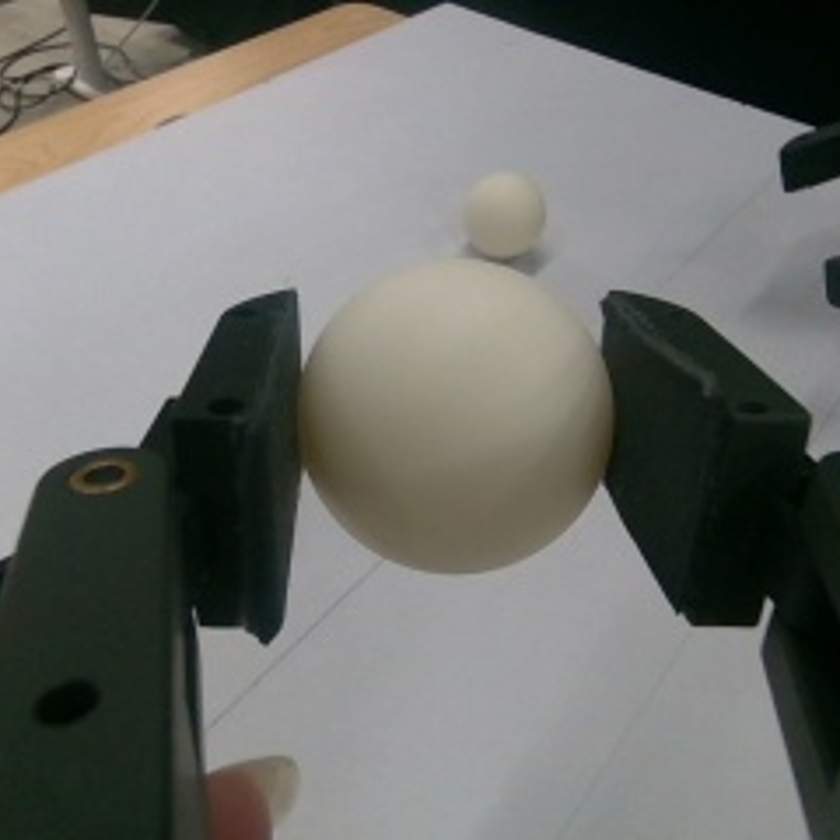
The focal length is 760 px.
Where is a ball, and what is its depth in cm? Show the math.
Location: (456, 400)
Edge pixels: (455, 260), (455, 572)
Span in the image = 572 - 260 = 312 px
True span: about 4.4 cm
Distance from the camera = focal length * true span / span in the image = 760 * 4.4 / 312 = 10.7 cm
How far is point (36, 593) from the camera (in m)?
0.061
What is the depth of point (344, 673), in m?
0.228
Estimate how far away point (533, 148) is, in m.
0.455
